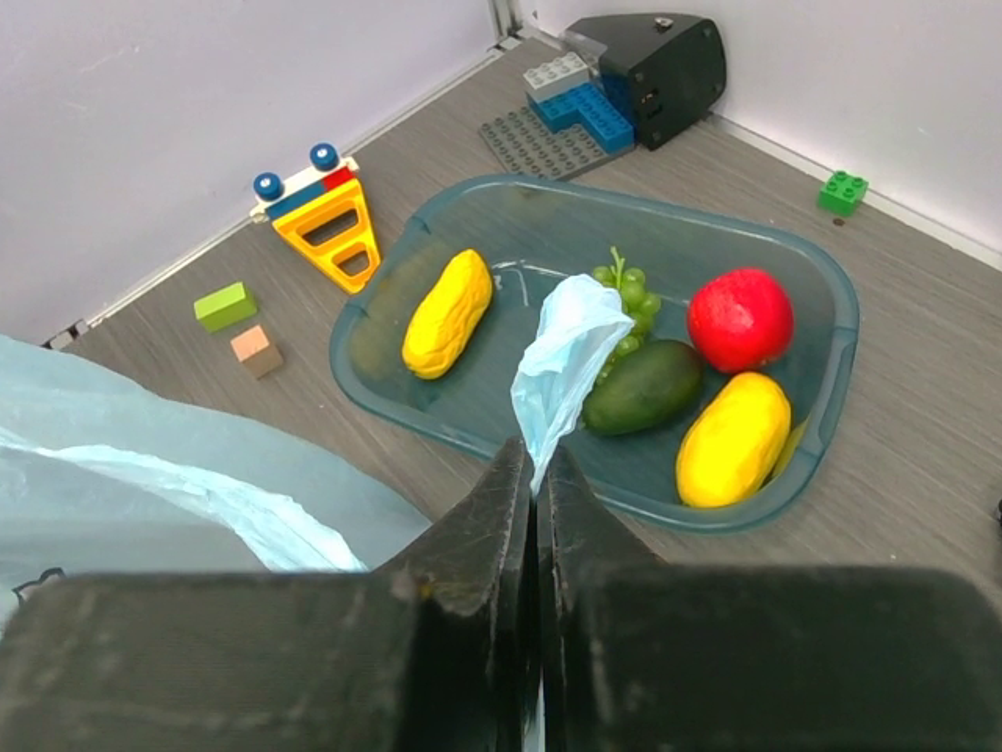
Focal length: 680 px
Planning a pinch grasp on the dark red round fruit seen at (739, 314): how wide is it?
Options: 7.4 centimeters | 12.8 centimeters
7.4 centimeters
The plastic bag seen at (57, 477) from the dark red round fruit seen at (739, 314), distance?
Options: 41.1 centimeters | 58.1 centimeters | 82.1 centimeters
41.1 centimeters
